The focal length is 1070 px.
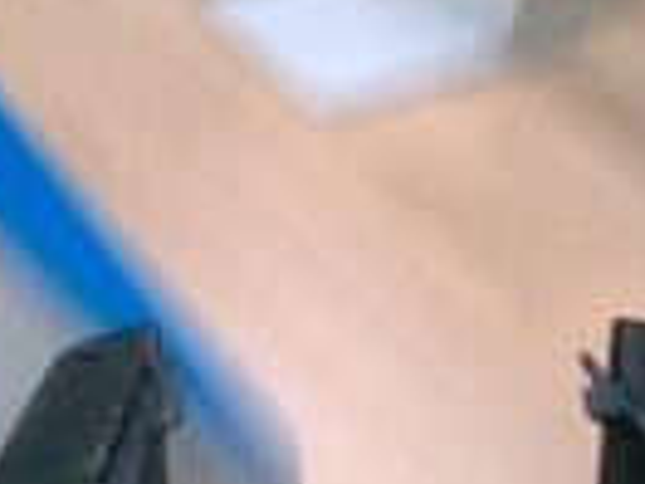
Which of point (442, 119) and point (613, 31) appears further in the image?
point (613, 31)

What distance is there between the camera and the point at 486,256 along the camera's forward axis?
0.279m

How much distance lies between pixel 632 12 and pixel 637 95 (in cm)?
5.1

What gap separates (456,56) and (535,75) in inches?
1.01

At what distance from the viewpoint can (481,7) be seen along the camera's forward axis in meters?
0.371

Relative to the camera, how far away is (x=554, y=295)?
0.891 ft

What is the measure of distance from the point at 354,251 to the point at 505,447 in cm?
6.8

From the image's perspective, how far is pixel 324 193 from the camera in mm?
290

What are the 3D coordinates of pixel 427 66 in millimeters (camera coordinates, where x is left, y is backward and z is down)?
(-33, -342, -55)

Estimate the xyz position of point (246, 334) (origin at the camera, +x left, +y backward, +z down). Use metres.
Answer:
(0.018, -0.249, 0.022)

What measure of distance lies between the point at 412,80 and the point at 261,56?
4.7 cm

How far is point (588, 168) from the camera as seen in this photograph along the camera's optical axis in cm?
31.2

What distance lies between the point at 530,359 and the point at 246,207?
0.084m

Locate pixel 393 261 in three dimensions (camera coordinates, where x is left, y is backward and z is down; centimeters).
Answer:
(-1.8, -27.4, 0.5)

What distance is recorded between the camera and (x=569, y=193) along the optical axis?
302 mm

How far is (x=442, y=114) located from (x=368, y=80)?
2.6 centimetres

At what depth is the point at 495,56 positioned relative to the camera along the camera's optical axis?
1.148ft

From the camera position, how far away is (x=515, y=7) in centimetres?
37.3

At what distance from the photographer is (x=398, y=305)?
0.262 m
